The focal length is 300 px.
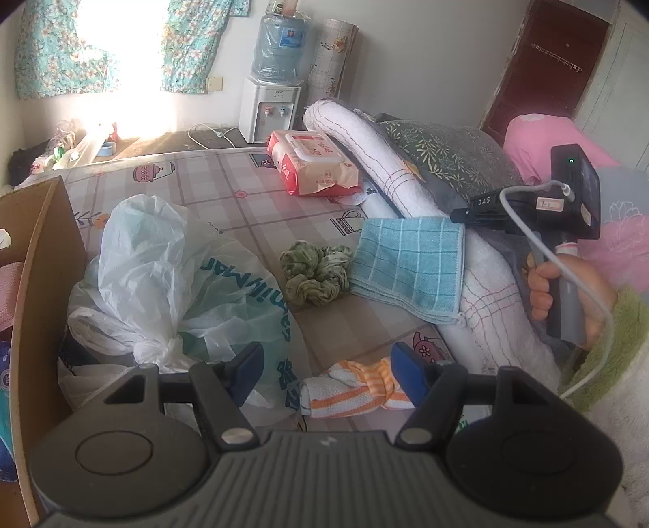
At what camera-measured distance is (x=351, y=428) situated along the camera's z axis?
248mm

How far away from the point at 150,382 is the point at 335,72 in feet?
6.022

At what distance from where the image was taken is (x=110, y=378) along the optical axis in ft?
0.482

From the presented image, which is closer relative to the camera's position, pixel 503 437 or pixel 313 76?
pixel 503 437

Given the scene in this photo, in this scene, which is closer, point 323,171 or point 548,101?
point 323,171

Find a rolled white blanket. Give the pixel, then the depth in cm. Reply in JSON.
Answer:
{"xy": [365, 142], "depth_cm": 46.5}

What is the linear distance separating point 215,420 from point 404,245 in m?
0.360

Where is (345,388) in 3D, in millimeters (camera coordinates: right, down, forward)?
(15, 90, 236)

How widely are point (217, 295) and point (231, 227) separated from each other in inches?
7.90

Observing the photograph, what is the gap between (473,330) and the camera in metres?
0.318

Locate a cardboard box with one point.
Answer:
(37, 284)

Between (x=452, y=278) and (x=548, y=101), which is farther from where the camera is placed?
(x=548, y=101)

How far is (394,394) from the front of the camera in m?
0.245

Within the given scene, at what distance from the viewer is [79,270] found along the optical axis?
257mm

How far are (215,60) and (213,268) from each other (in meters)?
1.666

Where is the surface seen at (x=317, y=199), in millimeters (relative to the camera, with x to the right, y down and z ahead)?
(-14, -122, 464)

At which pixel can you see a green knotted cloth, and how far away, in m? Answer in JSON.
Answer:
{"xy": [316, 271], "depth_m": 0.339}

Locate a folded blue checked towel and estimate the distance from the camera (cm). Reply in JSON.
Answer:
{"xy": [405, 264], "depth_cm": 38.3}

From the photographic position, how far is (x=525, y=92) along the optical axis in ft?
5.961

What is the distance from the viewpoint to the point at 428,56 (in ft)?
5.391

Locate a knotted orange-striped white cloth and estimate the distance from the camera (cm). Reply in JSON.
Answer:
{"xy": [353, 389], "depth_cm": 23.6}

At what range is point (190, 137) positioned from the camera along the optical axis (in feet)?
4.863
